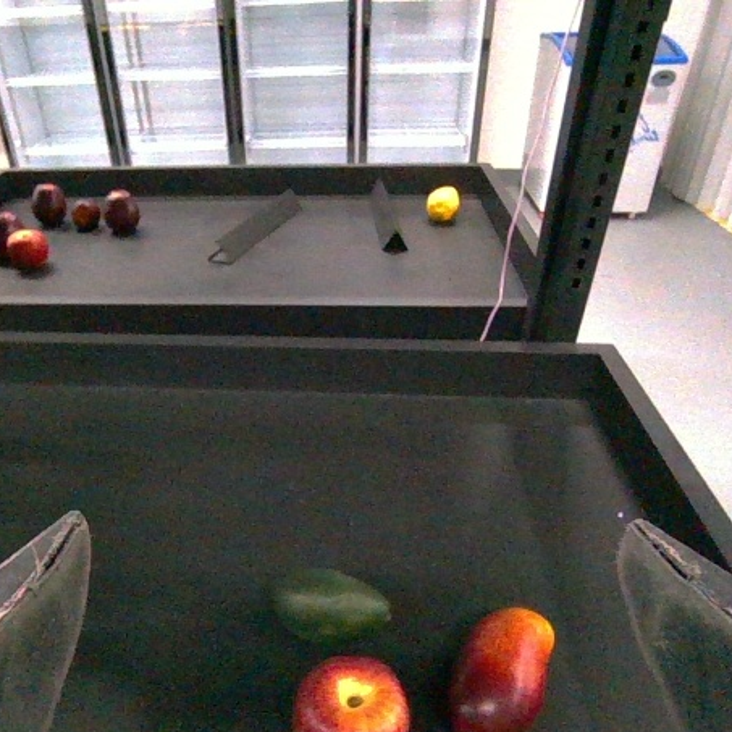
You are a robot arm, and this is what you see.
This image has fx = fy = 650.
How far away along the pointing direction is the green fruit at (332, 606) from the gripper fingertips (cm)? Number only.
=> 28.8
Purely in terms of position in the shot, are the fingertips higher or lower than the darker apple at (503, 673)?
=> higher
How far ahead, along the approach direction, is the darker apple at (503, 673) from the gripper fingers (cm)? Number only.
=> 22.4
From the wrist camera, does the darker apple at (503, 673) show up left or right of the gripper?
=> right
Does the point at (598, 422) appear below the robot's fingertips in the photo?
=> no
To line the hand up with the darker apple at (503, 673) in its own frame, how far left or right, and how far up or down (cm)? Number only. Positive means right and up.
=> 13.7, -33.5
